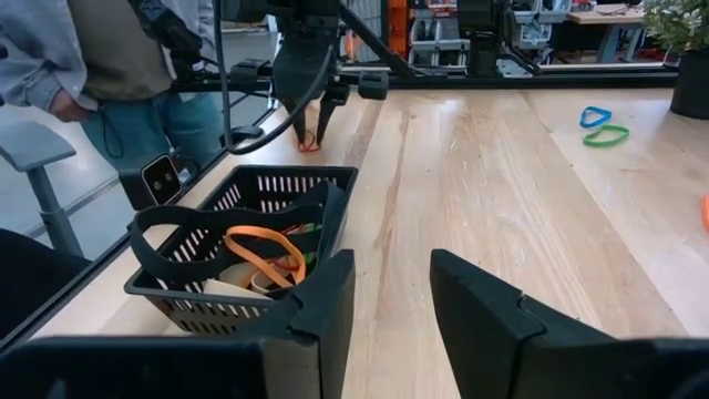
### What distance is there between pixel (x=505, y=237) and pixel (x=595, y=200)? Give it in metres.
0.113 metres.

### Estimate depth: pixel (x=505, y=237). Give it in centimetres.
30.2 centimetres.

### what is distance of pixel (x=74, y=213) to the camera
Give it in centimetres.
169.7 centimetres.

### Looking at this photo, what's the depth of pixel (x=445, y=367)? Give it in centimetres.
20.8 centimetres.

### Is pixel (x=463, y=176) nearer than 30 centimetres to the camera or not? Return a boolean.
False

